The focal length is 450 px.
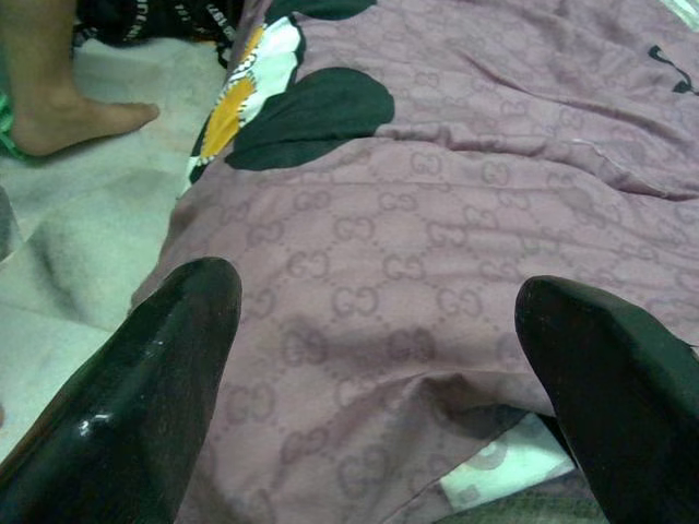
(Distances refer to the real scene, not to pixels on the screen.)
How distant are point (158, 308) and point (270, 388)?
7.8 cm

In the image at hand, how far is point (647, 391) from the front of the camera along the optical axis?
6.2cm

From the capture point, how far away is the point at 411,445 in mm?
131

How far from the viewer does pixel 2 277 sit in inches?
25.02

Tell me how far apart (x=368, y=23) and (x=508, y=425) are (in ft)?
0.99

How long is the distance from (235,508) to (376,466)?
51 millimetres

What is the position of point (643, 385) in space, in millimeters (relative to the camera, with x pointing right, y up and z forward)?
(41, -18, 63)

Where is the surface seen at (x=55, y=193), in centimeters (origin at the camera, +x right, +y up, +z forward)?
(-49.6, 11.1, 73.5)

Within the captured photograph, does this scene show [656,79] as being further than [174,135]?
No

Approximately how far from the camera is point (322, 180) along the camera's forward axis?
0.680ft

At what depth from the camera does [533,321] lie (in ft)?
0.32

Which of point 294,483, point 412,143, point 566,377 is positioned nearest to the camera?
point 566,377

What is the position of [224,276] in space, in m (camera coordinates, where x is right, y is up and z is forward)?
(-0.028, -0.004, 0.096)

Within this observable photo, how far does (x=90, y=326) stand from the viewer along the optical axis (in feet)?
2.02

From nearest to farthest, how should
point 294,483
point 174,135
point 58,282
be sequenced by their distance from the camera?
point 294,483, point 58,282, point 174,135

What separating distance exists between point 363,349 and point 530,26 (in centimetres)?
35.3

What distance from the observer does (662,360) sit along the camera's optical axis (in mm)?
63

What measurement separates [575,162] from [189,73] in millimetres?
932

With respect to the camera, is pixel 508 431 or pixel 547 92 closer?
pixel 508 431

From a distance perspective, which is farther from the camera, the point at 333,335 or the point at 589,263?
the point at 589,263

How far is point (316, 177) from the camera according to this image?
21.1 cm

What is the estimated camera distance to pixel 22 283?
2.081 feet

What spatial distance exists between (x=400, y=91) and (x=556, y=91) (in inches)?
5.14
